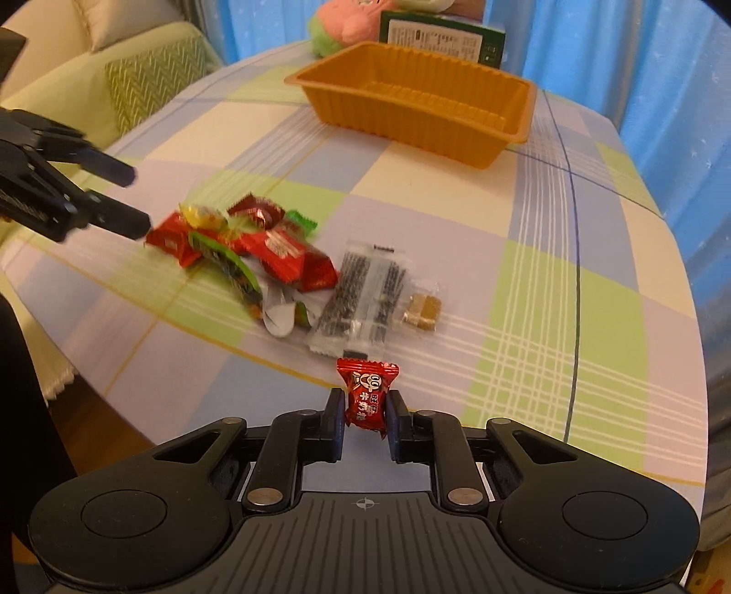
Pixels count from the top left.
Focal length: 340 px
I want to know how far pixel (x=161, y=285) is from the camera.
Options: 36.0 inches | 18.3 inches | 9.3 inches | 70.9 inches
9.3 inches
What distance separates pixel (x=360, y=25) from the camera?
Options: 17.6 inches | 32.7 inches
17.6 inches
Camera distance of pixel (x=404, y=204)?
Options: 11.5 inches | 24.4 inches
11.5 inches
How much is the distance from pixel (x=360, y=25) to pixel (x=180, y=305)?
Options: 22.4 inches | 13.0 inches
22.4 inches
